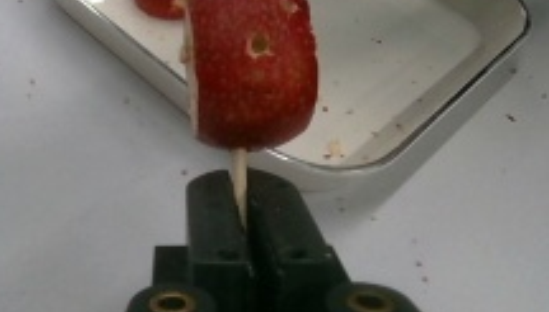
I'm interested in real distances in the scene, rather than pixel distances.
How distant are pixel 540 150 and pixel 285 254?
0.163 meters

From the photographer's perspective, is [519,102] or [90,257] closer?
[90,257]

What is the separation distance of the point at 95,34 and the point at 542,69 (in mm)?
179

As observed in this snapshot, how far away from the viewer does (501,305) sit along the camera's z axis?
16.2cm

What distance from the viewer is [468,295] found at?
0.529 feet

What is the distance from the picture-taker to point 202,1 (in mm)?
86

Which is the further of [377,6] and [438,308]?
[377,6]

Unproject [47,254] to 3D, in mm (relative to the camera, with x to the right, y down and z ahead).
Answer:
(-58, 25, 131)

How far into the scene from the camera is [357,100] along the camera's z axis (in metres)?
0.198

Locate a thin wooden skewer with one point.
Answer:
(237, 178)

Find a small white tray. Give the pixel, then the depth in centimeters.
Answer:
[453,21], 24.8 centimeters

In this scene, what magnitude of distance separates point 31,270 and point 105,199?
2.9 cm

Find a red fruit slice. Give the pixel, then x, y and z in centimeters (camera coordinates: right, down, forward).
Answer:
[252,59], at (-0.4, -1.4, 8.3)

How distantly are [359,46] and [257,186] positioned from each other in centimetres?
13.6

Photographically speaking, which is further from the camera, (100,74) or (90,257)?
(100,74)

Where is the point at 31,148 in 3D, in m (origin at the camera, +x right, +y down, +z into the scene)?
(-0.070, -0.002, 0.151)

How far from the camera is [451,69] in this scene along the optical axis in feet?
0.738

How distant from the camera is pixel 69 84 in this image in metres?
0.171

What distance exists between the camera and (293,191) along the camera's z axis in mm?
94

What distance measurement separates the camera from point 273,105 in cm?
8.5
